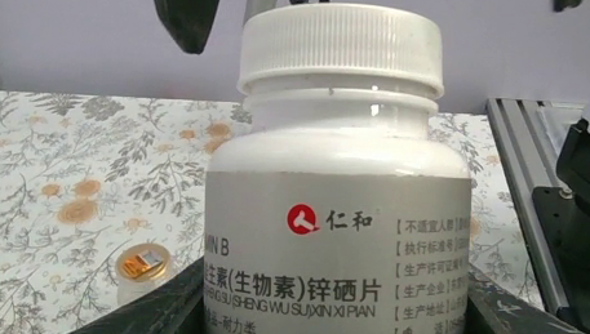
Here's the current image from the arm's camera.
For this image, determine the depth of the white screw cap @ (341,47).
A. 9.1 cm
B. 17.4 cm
A
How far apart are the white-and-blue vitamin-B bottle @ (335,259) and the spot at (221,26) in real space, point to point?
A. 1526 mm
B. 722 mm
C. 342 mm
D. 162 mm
B
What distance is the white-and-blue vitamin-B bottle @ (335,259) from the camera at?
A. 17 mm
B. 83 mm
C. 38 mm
B
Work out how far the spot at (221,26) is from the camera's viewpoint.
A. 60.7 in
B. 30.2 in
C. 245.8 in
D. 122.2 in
B
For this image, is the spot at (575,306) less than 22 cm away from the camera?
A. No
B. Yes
A
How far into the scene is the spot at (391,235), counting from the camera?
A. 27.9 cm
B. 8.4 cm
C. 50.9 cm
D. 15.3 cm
B
